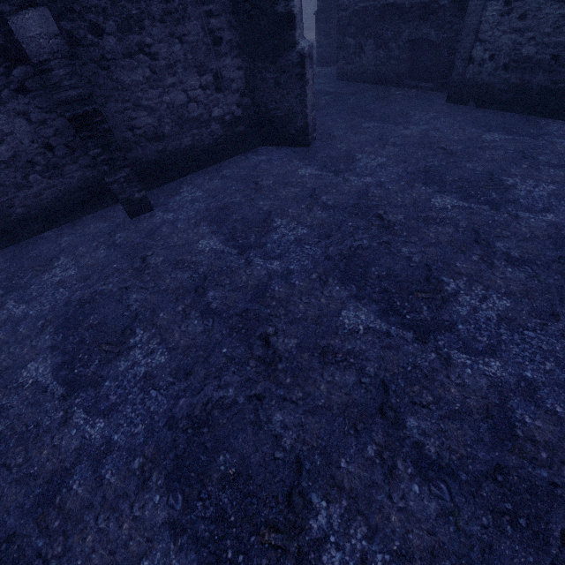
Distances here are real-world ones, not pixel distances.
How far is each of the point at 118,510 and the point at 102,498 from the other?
0.24 m

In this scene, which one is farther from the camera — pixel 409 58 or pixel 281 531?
pixel 409 58

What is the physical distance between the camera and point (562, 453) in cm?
260

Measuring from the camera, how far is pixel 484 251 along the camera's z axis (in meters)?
4.45

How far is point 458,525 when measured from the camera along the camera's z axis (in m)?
2.37

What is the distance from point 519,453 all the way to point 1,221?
32.5ft

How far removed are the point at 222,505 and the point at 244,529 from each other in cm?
30

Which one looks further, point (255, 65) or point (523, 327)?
point (255, 65)

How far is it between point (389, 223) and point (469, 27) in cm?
710

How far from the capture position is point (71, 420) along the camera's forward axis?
3.52 metres

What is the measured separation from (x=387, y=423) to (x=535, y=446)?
131 cm

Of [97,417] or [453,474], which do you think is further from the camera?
[97,417]

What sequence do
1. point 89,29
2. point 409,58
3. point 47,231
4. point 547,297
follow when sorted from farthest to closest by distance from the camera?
point 409,58
point 47,231
point 89,29
point 547,297

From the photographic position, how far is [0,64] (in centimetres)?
522

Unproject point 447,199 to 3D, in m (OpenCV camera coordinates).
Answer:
(3.23, -1.64, 5.54)

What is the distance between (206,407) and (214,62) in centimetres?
788

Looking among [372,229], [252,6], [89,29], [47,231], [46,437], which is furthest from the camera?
[47,231]

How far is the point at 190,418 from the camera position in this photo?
332 cm

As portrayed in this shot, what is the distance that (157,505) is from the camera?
9.11ft

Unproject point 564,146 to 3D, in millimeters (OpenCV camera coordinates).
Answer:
(6244, -3019, 6254)

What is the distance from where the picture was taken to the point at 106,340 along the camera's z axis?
4.33 m

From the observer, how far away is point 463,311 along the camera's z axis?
3770 millimetres

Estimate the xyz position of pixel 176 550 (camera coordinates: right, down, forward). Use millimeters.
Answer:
(-950, 2393, 2523)
